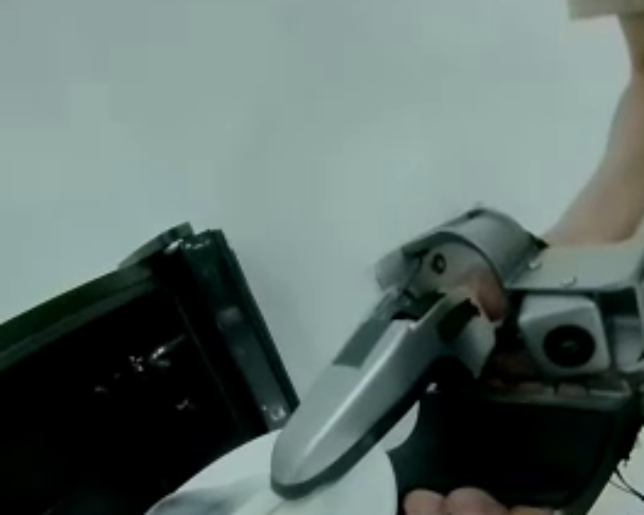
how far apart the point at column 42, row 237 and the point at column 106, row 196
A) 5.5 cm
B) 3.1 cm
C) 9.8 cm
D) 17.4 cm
D
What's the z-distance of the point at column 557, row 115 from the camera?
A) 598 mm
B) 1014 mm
A
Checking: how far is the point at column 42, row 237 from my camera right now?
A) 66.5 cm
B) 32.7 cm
A
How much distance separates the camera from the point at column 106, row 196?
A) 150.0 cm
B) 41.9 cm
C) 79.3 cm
C
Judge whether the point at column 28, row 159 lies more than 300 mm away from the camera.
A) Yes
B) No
A
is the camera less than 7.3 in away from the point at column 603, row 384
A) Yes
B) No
A
